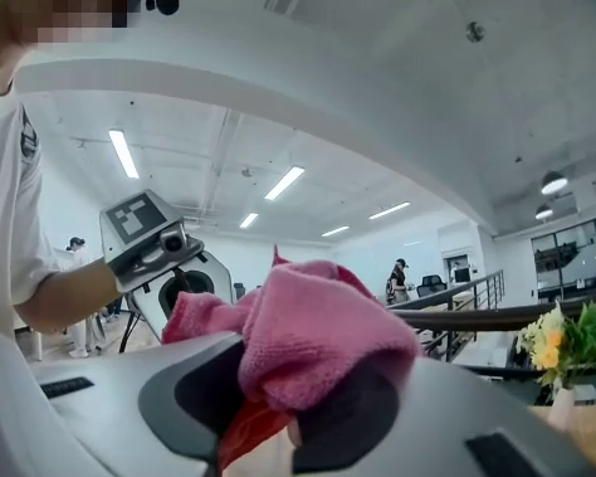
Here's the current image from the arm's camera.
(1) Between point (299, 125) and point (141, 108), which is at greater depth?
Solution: point (141, 108)
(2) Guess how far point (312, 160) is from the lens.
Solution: 3.56 meters
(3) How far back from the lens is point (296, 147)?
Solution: 3.18 meters
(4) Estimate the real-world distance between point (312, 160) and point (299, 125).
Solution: 2.60 meters
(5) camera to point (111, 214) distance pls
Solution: 0.14 meters
